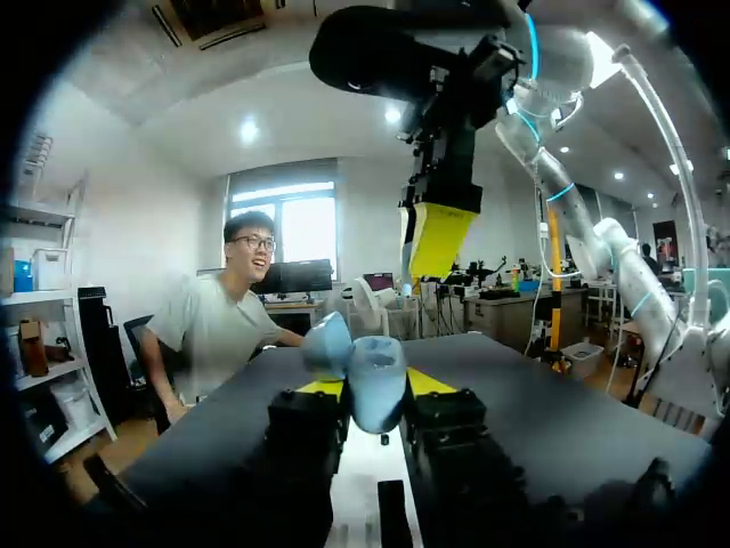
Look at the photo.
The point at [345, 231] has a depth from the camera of 109.6 in.
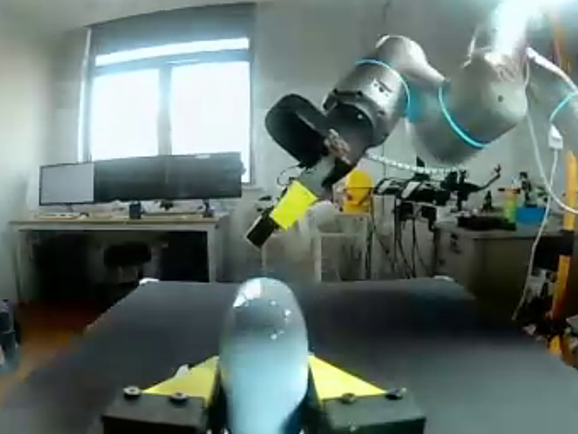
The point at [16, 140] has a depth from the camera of 86.6 in.
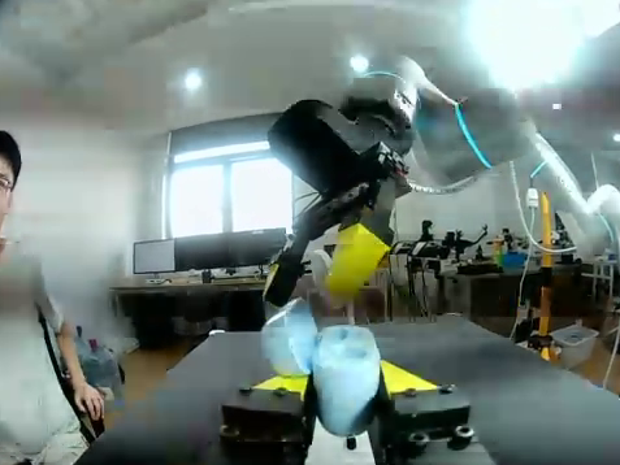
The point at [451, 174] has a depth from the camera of 12.6 in.
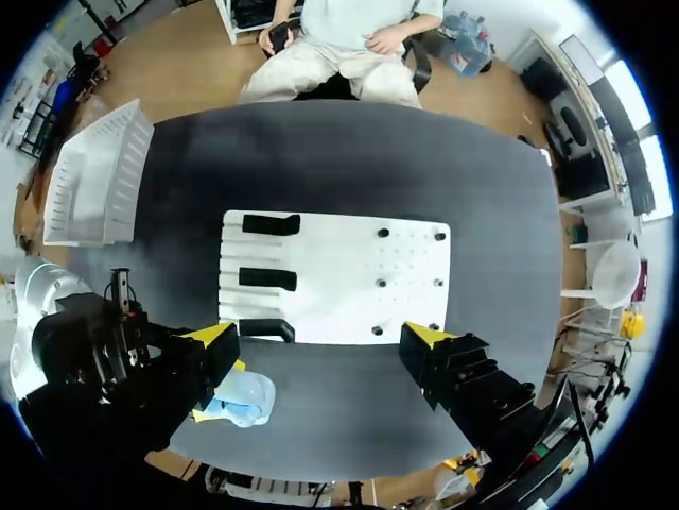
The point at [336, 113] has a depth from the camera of 11.4 in.
